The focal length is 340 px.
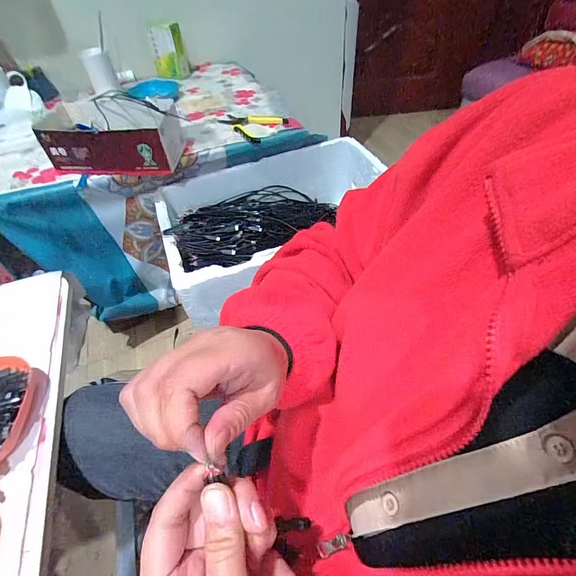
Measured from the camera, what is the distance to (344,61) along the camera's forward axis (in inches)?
57.66

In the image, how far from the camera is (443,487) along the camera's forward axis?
0.187 meters

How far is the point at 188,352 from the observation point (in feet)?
0.642

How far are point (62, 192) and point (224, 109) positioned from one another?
43.7 centimetres

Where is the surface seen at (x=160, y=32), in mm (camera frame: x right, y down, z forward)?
(-335, -668, 882)

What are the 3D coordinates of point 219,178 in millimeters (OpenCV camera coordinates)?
(-162, -259, 801)

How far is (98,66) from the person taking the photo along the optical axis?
847mm

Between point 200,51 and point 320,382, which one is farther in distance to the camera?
point 200,51

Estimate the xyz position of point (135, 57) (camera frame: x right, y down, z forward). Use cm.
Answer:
(-44.9, -67.9, 99.4)

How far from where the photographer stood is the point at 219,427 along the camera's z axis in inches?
7.26

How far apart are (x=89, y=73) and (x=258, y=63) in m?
0.522

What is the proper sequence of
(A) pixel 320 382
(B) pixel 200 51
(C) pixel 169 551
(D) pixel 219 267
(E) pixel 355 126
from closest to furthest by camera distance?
(C) pixel 169 551 → (A) pixel 320 382 → (D) pixel 219 267 → (B) pixel 200 51 → (E) pixel 355 126

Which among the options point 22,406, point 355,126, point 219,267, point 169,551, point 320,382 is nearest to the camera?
point 169,551

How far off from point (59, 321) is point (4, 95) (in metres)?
0.689

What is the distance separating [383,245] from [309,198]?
2.215 feet

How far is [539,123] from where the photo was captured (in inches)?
7.80

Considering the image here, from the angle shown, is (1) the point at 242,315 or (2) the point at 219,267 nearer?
(1) the point at 242,315

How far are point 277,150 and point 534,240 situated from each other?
73.0cm

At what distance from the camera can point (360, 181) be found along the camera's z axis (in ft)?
2.912

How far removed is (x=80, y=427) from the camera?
0.388 meters

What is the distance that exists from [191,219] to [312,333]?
1.616 feet

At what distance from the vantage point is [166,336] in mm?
1061

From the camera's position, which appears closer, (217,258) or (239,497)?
(239,497)
